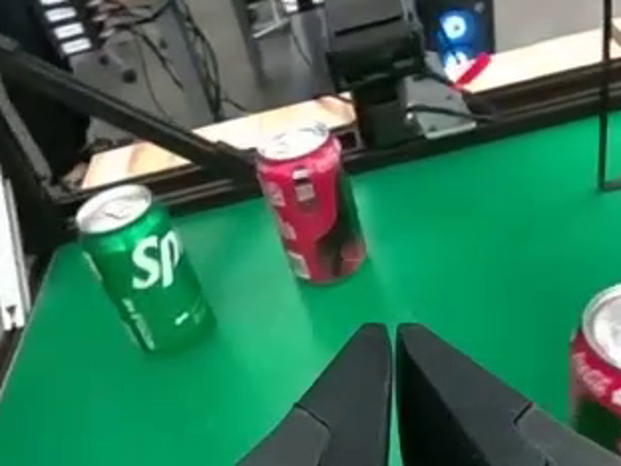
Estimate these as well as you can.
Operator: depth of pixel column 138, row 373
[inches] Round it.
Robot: 20 in
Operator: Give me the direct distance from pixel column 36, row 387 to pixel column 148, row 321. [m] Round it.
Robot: 0.12 m
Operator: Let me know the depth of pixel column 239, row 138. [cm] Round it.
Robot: 76 cm
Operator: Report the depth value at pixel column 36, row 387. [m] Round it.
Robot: 0.52 m
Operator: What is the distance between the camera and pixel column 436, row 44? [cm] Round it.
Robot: 203 cm
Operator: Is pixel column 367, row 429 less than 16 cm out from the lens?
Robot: Yes
